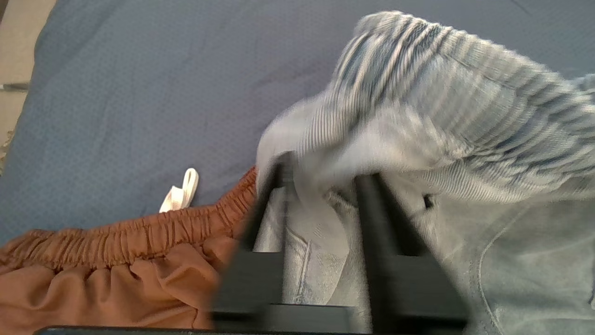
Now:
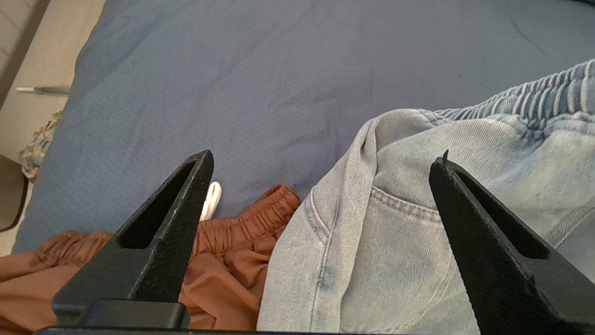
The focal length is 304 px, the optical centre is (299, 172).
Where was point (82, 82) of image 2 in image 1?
[41, 71]
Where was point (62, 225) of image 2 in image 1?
[30, 224]
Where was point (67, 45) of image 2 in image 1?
[34, 37]
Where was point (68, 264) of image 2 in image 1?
[33, 265]
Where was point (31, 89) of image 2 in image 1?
[2, 87]
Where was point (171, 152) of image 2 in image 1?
[142, 140]
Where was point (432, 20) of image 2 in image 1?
out of view
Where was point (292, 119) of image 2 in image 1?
[269, 97]
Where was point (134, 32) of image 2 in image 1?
[95, 14]
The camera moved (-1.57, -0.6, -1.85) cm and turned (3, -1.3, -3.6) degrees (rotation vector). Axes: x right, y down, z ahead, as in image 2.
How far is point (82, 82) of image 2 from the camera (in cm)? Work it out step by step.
Match in image 1: (41, 71)
Lens distortion: small
Corrected for the turn = (41, 71) rotated by (-3, 1.3, 3.6) degrees = (63, 75)
Parallax in x = 63 − 82 = -19 px
Pixels from centre = 63 − 299 = -236 px
Depth = (focal length × move right − pixels from centre × move ahead) ÷ parallax = (304 × (-1.57) − (-236) × (-1.85)) ÷ (-19) = (-477.28 − 436.6) ÷ (-19) = -913.88 ÷ (-19) = 48.1 cm
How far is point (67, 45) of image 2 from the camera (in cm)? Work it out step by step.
Match in image 1: (34, 37)
Lens distortion: small
Corrected for the turn = (34, 37) rotated by (-3, 1.3, 3.6) degrees = (60, 43)
Parallax in x = 60 − 67 = -7 px, too small to triangulate
Depth ≈ 129.6 cm
